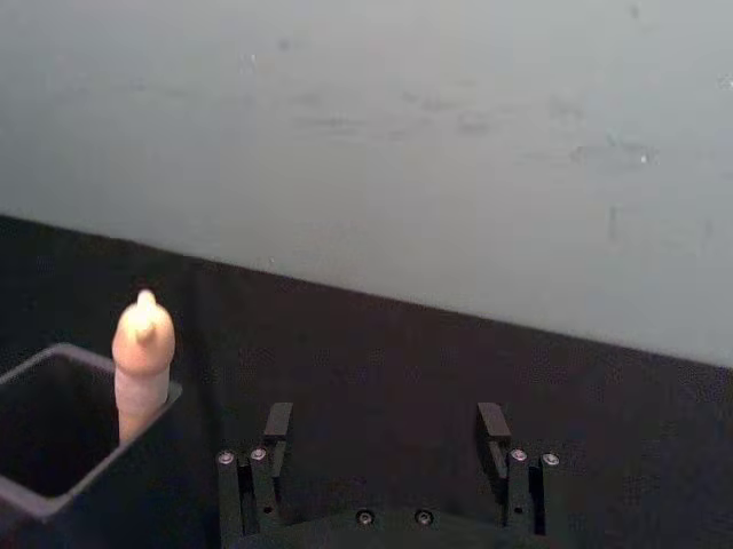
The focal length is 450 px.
Query: From the camera, how far is the point at <392, 164>?
Result: about 0.383m
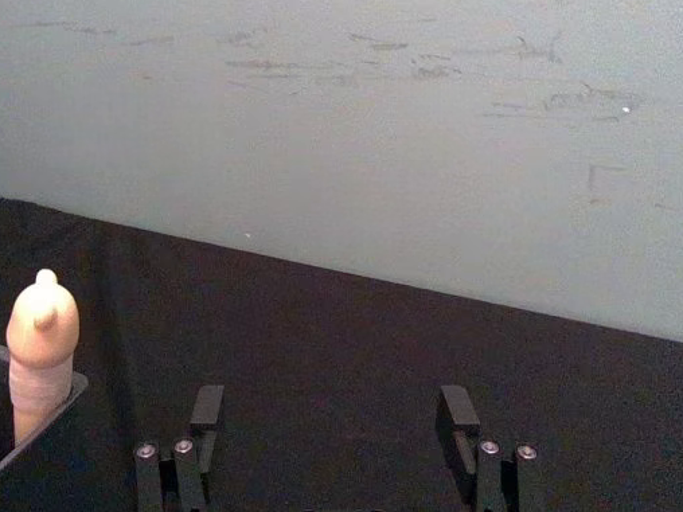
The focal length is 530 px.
Query: From the camera, how far is the point at <234, 148>?
Result: about 0.425m
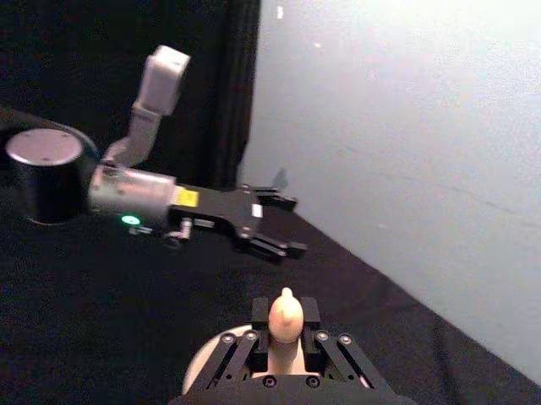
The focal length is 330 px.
Query: From the camera, how far is the point at <115, 24>?
Result: about 0.766m
